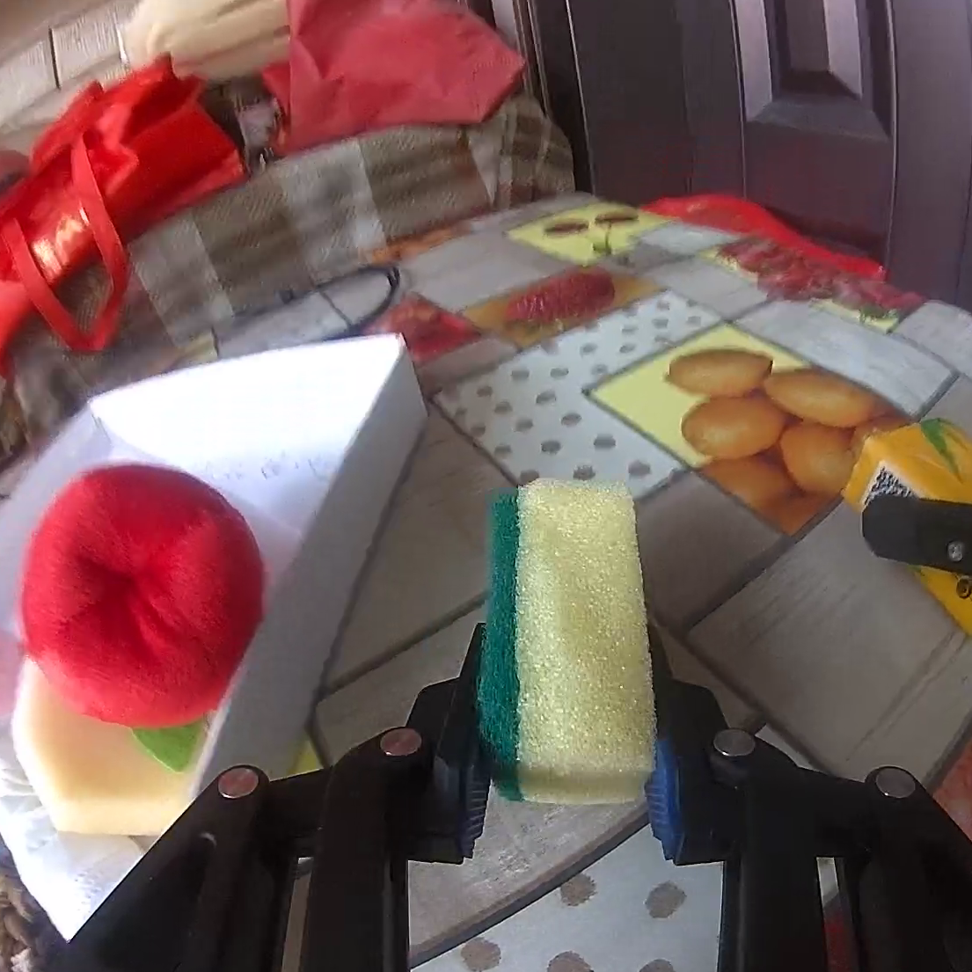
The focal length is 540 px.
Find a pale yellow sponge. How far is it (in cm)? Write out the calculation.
Pixel: (581, 615)
Endpoints: (514, 642), (646, 640)
Size in the image = sqrt((646 - 514)^2 + (642 - 640)^2) = 132 px
Actual size: about 2.3 cm
Depth = focal length * actual size / size in the image = 540 * 2.3 / 132 = 9.4 cm
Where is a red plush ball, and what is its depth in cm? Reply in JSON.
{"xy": [141, 579], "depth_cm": 9.2}
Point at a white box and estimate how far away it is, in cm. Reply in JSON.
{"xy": [307, 436], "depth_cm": 23.7}
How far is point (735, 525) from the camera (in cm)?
17.7
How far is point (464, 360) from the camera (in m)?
0.277
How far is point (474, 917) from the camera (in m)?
0.099
